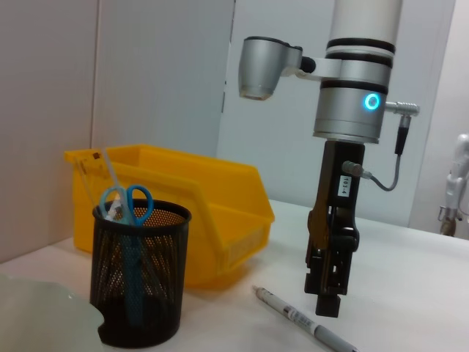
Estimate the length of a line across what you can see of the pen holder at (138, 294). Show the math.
Physical size ≈ 7.5 cm
Opposite edges: (91, 272), (183, 275)
Size in the image = √((183 − 91)² + (275 − 272)²) = 92 px
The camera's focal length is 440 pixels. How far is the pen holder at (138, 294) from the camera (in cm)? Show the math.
Depth = focal length × physical size ÷ size in the image = 440 × 7.5 ÷ 92 = 35.9 cm
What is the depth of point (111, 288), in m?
0.36
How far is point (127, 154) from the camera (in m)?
0.60
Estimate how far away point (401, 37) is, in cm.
78.8
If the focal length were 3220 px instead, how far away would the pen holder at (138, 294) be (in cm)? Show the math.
Depth = focal length × physical size ÷ size in the image = 3220 × 7.5 ÷ 92 = 262.5 cm
